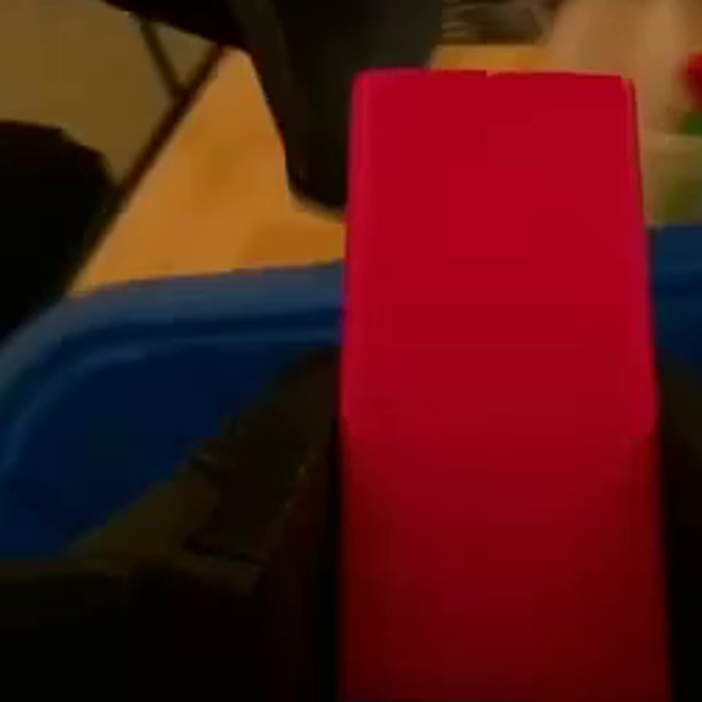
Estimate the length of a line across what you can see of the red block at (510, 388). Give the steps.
True size ≈ 3.0 cm
Edge pixels: (339, 388), (655, 388)
Apparent size = 655 - 339 = 316 px
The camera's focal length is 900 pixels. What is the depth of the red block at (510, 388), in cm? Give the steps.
Depth = focal length * true size / apparent size = 900 * 3.0 / 316 = 8.5 cm
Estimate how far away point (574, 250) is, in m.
0.094
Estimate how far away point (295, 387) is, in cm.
9.0
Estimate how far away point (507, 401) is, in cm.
8.9
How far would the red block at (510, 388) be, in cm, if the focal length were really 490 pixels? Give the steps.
Depth = focal length * true size / apparent size = 490 * 3.0 / 316 = 4.7 cm
